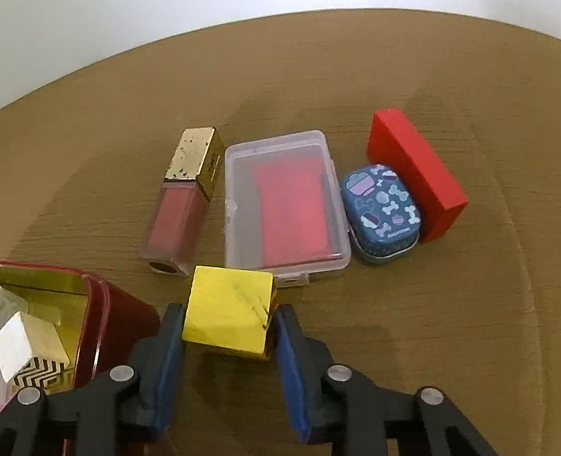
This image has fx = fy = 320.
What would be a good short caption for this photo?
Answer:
Gripper with a yellow block above a wooden table
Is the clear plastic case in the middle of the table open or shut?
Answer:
The clear plastic case looks shut.
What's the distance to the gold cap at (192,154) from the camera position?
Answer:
about 7in
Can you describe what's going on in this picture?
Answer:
A dark two-fingered gripper is reaching over a brown wooden table, with a shiny yellow block between its fingertips. Just beyond it lie a small bottle with a gold cap, a clear case with something pinkish-red inside, a small blue patterned tin and a red block. At the left edge is a dark red container with a few items in it.
